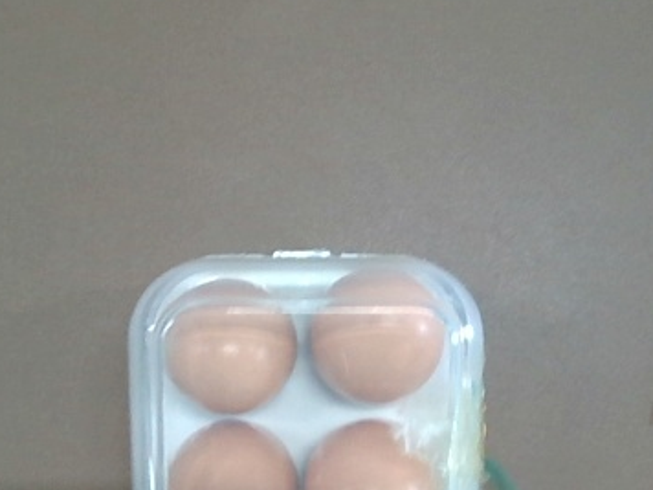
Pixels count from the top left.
Please estimate how far the surface at [461, 423] lies from the surface at [156, 360]. Answer in inches.
4.0in
For this image, determine the depth of the surface at [461, 423]. Answer in inches.
9.0in
Which is closer to where the photo was taken from, the surface at [156, 360] or the surface at [160, 35]?
the surface at [156, 360]
What's the z-distance of the surface at [303, 338] from the camera in inches?
8.7in
please estimate depth for the surface at [77, 285]
Answer in inches.
10.2in
If I drew a straight line from the surface at [375, 11] to the surface at [208, 136], how long would it be in inches?
3.2in
